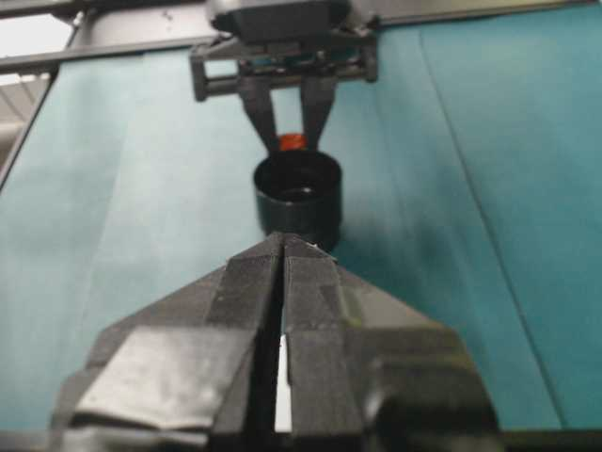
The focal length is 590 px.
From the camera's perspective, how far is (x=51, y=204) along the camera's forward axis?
57.4 cm

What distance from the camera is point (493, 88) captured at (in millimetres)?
654

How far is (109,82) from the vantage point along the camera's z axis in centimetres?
74.1

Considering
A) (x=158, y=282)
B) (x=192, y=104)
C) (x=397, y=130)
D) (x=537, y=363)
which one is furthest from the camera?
(x=192, y=104)

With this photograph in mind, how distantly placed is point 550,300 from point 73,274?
389 mm

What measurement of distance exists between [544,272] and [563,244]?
0.038 m

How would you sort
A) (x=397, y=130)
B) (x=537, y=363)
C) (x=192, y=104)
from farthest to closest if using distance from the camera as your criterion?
(x=192, y=104) → (x=397, y=130) → (x=537, y=363)

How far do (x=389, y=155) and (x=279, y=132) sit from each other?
4.93 inches

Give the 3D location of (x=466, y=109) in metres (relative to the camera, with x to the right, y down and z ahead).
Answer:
(0.164, -0.154, 0.628)

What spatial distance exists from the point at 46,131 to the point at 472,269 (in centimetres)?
50.3

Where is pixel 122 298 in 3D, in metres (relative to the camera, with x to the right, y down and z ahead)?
(-0.155, 0.037, 0.478)

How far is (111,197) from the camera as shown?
0.574m

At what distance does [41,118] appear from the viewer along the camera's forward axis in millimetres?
693

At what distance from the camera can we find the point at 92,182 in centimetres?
59.4

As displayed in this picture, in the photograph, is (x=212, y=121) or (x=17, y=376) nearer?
(x=17, y=376)

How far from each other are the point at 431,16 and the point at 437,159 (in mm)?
317

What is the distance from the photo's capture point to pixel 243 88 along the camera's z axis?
45.1 cm

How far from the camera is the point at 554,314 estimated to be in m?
0.430

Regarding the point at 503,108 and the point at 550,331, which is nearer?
the point at 550,331

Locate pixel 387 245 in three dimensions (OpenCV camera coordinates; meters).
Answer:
(0.062, -0.007, 0.495)

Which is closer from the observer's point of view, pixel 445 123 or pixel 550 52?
pixel 445 123

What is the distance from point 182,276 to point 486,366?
25.1 centimetres

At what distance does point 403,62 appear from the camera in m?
0.710
